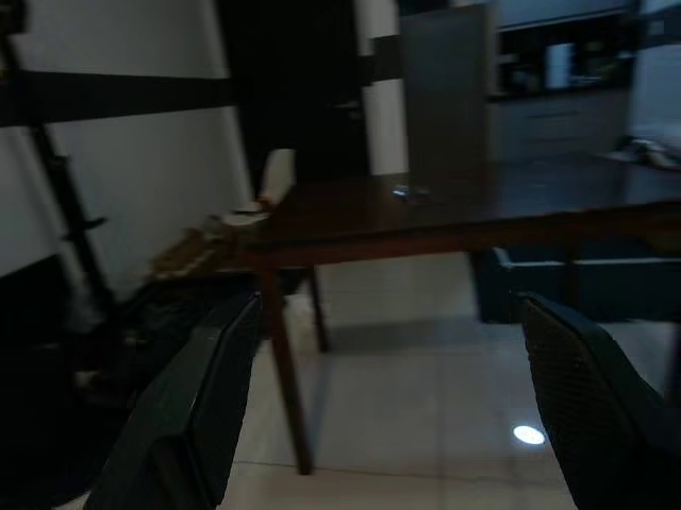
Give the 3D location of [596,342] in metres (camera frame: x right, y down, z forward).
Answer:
(0.050, 0.018, 0.084)

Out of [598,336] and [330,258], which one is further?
[330,258]

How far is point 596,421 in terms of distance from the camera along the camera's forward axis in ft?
0.25

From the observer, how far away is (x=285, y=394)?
981mm

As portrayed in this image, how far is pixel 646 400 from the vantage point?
7.2 centimetres

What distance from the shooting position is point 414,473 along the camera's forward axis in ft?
3.40

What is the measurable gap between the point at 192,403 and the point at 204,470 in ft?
0.04

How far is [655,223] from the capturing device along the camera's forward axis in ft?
2.70

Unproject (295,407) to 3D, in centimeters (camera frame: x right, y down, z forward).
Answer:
(-10.5, 36.6, 100.3)

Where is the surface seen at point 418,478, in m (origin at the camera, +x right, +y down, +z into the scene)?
(0.186, 0.543, 1.023)

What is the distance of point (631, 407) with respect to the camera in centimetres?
7.1

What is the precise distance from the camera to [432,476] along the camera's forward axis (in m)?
1.02

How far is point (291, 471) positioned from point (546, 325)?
1.15 m

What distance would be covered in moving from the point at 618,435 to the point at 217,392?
69 millimetres

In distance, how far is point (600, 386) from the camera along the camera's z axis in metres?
0.08

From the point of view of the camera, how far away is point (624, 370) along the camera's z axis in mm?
79

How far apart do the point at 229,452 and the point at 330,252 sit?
785mm

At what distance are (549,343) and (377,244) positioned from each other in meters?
0.76
